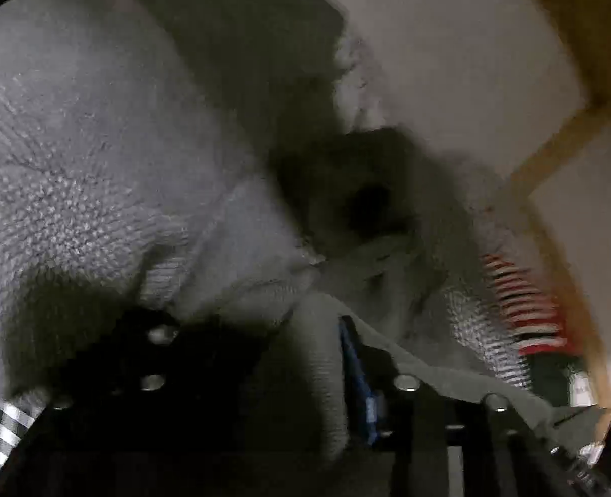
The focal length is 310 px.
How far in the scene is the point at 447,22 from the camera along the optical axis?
0.831m

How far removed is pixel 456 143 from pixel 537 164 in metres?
0.467

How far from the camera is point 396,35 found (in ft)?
2.917

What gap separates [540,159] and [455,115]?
1.688 feet

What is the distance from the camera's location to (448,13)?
0.808m

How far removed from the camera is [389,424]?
7.2 cm

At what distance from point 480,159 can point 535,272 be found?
56.3 cm

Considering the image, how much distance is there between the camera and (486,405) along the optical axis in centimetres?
7.3

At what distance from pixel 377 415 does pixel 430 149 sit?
1.270 metres

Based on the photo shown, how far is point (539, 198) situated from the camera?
1107 mm

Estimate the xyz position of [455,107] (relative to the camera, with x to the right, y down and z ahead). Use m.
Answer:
(0.597, -0.549, 1.033)

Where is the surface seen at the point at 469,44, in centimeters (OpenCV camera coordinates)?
(64.0, -76.6, 86.9)

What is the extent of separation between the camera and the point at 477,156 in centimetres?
113.5

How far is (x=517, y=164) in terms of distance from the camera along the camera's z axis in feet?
3.699

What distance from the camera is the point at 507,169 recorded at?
45.15 inches

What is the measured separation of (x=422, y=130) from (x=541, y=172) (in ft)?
2.075

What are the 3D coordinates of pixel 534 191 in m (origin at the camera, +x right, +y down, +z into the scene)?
(1.063, -0.261, 1.131)

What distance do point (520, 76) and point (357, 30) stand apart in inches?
28.04
